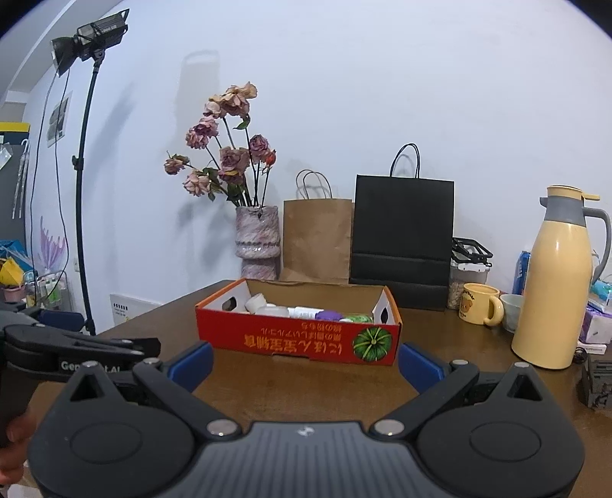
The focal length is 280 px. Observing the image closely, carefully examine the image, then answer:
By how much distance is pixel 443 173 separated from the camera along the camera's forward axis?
0.710 metres

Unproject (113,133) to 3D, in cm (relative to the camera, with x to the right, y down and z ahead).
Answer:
(-96.6, -71.4, 103.5)

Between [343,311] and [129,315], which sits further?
[129,315]

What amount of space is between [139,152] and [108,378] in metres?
1.297

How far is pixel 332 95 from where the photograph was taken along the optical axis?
75.1cm

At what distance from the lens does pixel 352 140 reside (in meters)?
0.767

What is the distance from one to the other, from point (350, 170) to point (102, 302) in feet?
4.663

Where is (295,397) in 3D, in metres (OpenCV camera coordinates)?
(-0.016, 0.154, 0.338)

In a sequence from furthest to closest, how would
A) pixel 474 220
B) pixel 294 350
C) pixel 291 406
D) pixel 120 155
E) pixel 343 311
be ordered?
pixel 120 155 → pixel 474 220 → pixel 343 311 → pixel 294 350 → pixel 291 406

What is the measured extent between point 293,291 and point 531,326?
20.09 inches

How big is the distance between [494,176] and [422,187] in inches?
10.85

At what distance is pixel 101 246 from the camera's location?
118.6 cm

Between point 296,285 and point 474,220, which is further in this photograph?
point 474,220

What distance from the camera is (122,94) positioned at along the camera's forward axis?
38.58 inches

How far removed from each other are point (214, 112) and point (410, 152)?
0.558 metres

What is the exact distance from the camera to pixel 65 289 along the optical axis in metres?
1.324

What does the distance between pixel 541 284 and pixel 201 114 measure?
3.742 ft

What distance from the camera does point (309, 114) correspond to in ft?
2.574

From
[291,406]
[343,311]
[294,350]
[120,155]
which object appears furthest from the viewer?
[120,155]

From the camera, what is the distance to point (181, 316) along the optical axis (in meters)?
0.594

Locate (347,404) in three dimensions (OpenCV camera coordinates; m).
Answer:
(0.050, 0.158, 0.324)

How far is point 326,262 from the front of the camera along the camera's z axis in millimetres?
782

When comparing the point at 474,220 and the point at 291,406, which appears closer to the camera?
the point at 291,406
